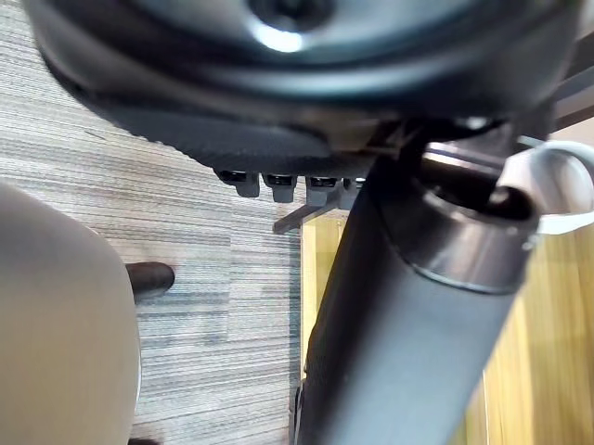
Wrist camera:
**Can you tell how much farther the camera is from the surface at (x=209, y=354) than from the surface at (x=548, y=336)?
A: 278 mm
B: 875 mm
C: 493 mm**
A: 278 mm

